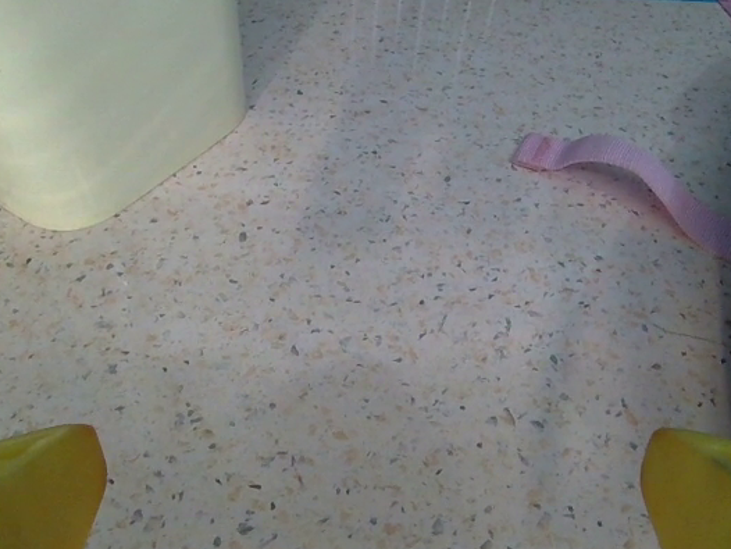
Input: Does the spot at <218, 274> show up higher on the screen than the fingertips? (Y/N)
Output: Y.
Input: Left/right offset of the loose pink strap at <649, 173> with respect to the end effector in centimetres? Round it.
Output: 12 right
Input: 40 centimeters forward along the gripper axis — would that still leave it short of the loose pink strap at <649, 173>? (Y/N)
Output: N.
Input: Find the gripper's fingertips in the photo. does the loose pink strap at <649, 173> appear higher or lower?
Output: Higher.
